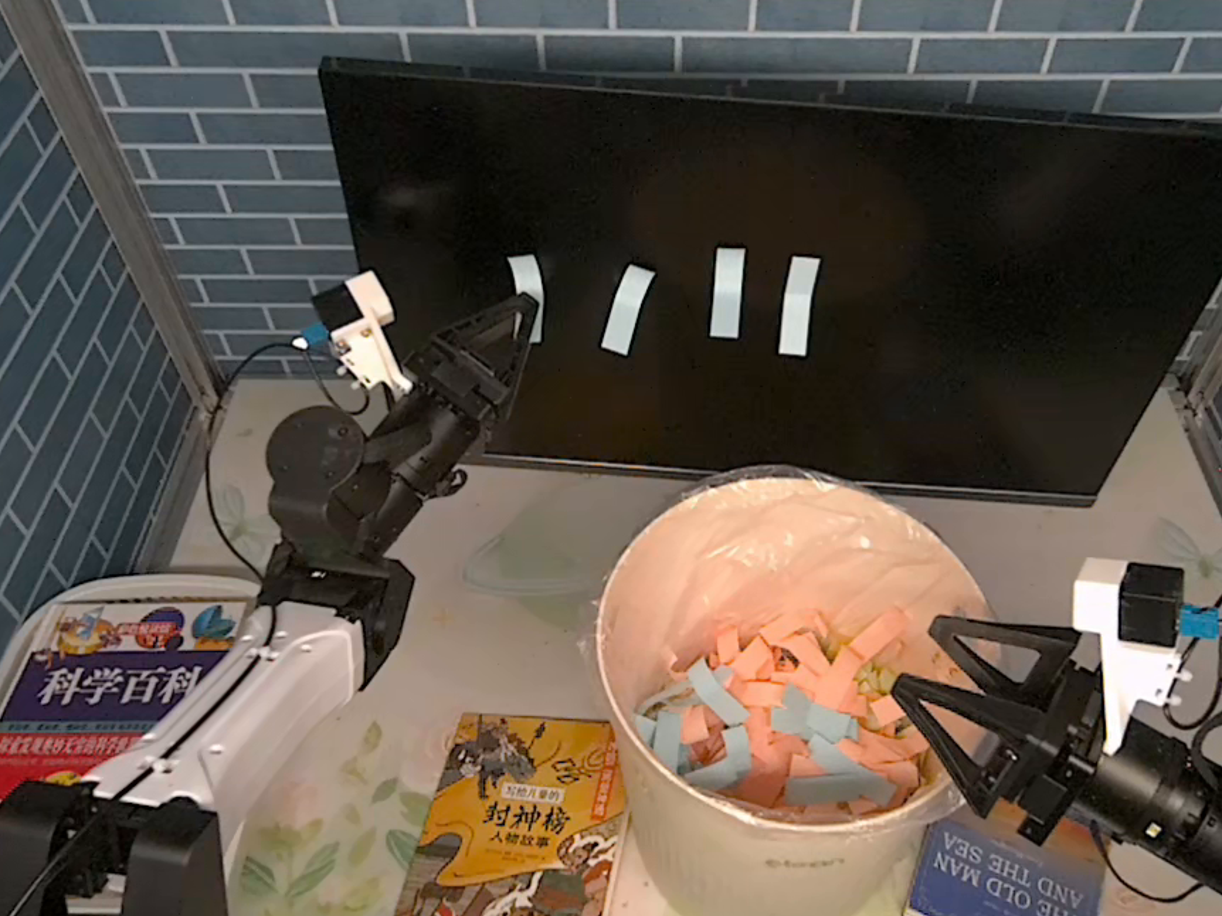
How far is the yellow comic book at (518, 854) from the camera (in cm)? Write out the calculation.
Edges: (423, 835), (614, 874)
Physical span ≈ 16.9 cm
Span in pixels = √((614 − 423)² + (874 − 835)²) = 195 px
Focal length ≈ 1040 px
Depth = focal length × physical span ÷ span in pixels = 1040 × 16.9 ÷ 195 = 90.1 cm
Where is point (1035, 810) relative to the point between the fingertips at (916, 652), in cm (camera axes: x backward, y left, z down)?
5.8, -4.6, 6.9
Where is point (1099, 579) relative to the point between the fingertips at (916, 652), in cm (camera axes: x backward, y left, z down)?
7.6, -7.0, -4.9
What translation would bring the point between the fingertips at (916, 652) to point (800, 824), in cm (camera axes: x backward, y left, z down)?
-1.2, 6.3, 10.0
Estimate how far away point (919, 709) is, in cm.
55.1
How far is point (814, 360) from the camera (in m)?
0.755
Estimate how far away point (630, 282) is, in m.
0.751
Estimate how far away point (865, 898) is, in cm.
85.4
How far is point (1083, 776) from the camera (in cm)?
50.2
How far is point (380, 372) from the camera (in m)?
0.710
